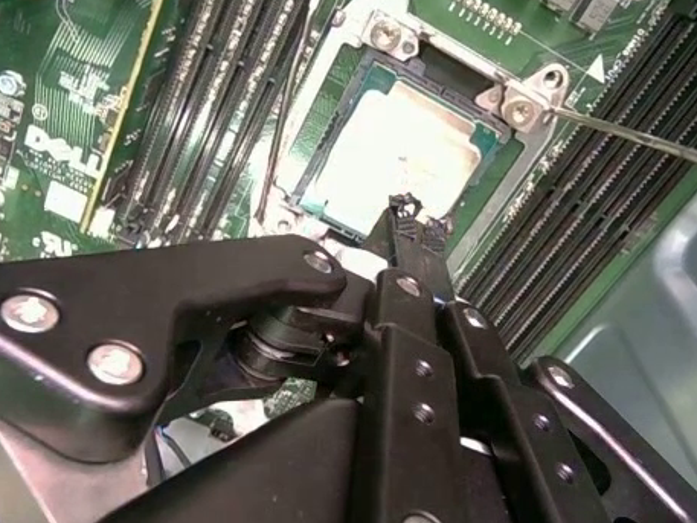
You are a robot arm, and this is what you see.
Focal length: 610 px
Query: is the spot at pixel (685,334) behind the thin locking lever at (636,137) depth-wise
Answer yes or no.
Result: Yes
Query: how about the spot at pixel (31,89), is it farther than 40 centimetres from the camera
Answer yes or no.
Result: No
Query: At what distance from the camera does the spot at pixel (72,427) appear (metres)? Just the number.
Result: 0.067
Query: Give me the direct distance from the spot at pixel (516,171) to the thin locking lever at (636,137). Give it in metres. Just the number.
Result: 0.057
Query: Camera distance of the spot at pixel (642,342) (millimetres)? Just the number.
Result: 190
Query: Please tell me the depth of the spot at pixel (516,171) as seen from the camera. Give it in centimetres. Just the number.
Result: 19.6
